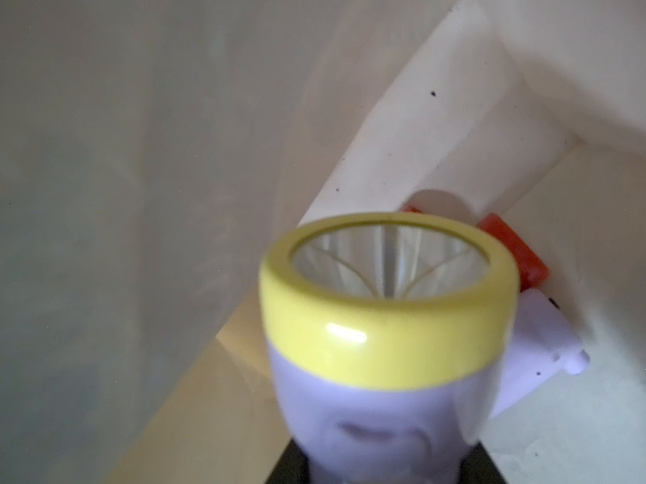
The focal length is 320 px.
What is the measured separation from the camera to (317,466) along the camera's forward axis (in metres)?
0.072

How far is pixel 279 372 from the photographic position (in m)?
0.075

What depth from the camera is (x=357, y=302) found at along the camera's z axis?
0.197 feet

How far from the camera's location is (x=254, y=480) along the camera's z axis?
0.191 m

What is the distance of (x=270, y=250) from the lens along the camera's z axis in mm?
85
